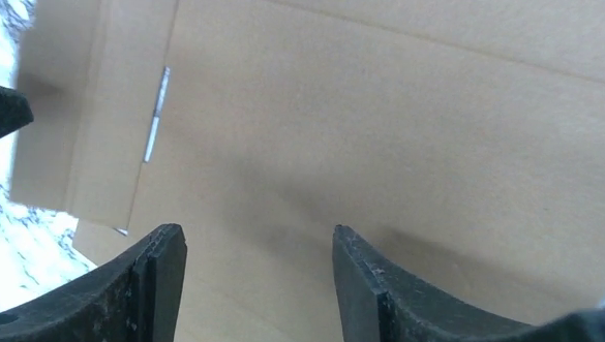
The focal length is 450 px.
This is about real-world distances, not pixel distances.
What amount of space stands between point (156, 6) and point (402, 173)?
14.5 cm

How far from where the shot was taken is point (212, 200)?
8.21 inches

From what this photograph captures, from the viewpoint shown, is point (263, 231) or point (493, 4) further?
point (263, 231)

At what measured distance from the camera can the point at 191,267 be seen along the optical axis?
21.6 centimetres

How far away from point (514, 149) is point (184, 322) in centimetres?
16.8

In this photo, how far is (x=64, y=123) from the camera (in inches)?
8.76

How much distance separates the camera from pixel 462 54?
158 millimetres

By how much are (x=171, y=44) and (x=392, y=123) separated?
116 mm

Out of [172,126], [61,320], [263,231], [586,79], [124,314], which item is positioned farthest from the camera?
[172,126]

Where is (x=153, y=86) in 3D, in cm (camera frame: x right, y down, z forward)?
(-7.5, -4.2, 22.1)

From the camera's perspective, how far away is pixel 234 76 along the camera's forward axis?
0.656 feet

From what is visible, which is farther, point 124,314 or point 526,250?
point 526,250

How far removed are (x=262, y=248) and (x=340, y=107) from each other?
7.0 cm

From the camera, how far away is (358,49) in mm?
174

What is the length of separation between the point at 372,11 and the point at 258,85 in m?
0.056

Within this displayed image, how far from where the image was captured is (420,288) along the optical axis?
9.3 centimetres

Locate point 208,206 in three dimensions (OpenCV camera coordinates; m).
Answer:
(-0.045, 0.017, 0.210)

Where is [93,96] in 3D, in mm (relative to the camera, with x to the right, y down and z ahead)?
(-108, -39, 226)

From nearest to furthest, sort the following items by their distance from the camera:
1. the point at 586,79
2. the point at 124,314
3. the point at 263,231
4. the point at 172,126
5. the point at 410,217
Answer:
1. the point at 124,314
2. the point at 586,79
3. the point at 410,217
4. the point at 263,231
5. the point at 172,126

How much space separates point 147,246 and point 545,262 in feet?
0.411

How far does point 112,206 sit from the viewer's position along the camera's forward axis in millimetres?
234

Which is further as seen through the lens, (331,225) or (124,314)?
(331,225)

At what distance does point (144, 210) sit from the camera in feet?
0.750
